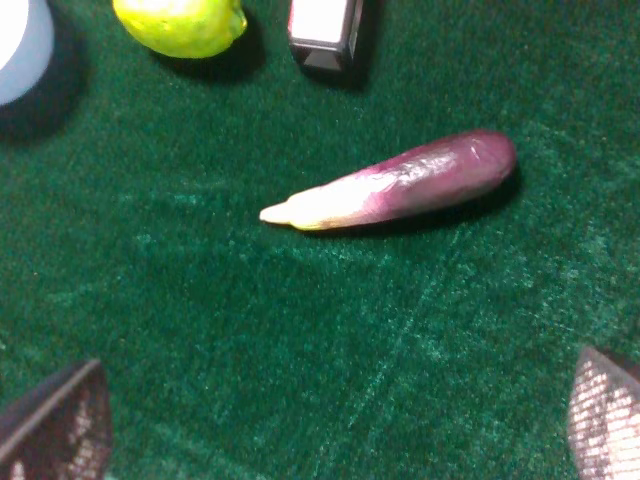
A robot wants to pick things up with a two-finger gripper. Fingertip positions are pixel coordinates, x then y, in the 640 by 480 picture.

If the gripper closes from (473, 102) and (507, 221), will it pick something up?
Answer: No

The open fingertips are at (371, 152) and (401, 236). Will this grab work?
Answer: Yes

